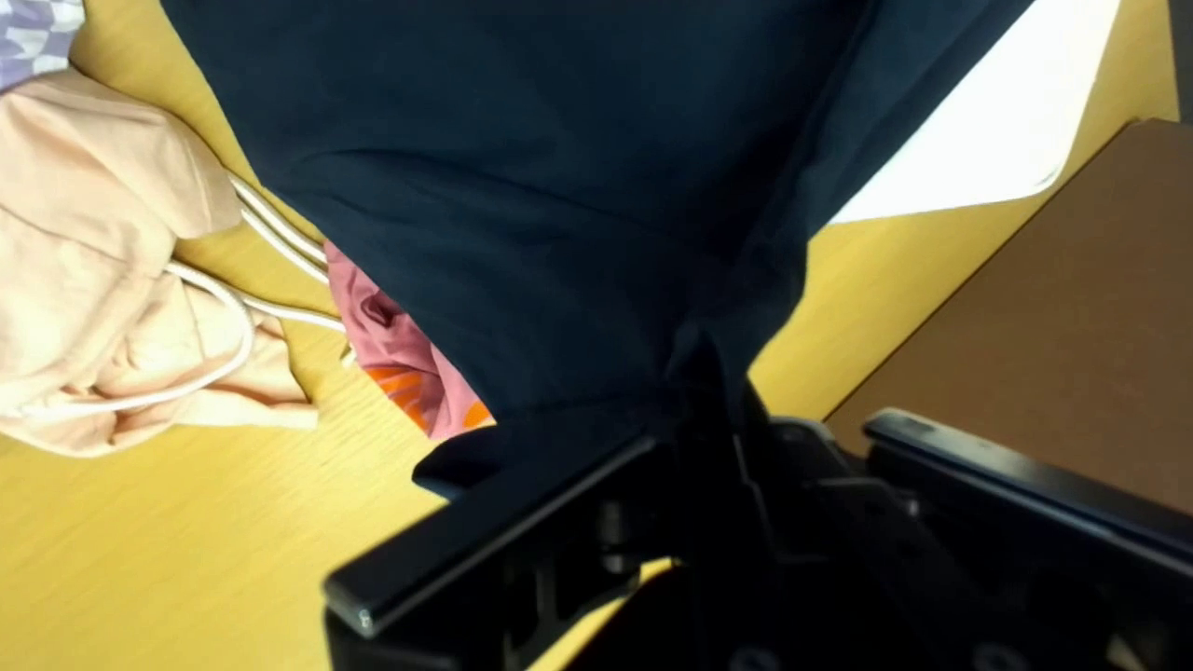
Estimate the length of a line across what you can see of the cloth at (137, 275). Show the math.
Actual size ≈ 17.5 cm
Edges: (113, 90), (159, 432)
Size in pixels = sqrt((159 - 113)^2 + (432 - 90)^2) = 345 px
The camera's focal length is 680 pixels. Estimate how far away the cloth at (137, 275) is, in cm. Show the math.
Distance = focal length * actual size / size in pixels = 680 * 17.5 / 345 = 34.5 cm
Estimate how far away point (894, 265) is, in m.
0.473
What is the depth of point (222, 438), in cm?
41.5
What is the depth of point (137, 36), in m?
0.312
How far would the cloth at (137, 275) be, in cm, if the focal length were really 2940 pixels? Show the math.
Distance = focal length * actual size / size in pixels = 2940 * 17.5 / 345 = 149.1 cm
